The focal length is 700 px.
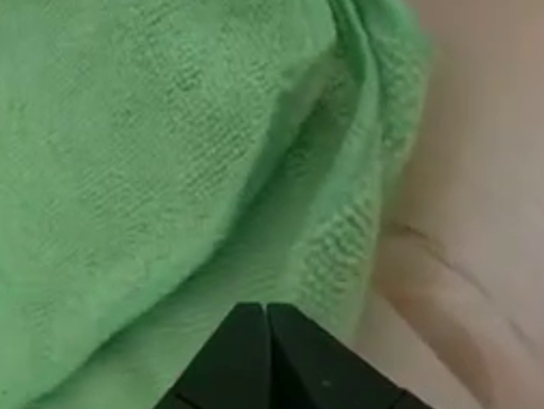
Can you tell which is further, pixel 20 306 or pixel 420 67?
pixel 20 306

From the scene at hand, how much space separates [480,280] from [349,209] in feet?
0.093

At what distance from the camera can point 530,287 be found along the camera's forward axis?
0.134 metres

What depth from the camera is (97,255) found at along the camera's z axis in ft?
0.561

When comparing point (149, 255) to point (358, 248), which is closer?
point (358, 248)

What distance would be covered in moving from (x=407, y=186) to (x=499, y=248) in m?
0.022

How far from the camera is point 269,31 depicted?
15.6 centimetres

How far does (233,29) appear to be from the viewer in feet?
0.528

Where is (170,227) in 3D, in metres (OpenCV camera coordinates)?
(-0.024, 0.005, 0.162)

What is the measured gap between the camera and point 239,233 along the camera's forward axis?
0.157 m

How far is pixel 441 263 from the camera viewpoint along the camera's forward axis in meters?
0.142

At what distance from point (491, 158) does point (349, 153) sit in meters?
0.028

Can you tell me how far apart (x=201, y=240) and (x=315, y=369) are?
78 millimetres

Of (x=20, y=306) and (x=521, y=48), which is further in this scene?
(x=20, y=306)

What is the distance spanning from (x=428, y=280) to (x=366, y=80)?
4.3 cm

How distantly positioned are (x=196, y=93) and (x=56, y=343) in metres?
0.071

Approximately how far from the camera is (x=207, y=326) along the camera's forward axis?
0.514ft

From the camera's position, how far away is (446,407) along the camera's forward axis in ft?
0.445

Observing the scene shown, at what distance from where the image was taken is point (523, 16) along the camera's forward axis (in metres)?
0.146

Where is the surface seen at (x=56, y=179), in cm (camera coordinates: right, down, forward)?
(-5.7, -0.7, 18.1)

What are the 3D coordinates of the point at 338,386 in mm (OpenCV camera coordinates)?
(7, 20, 78)
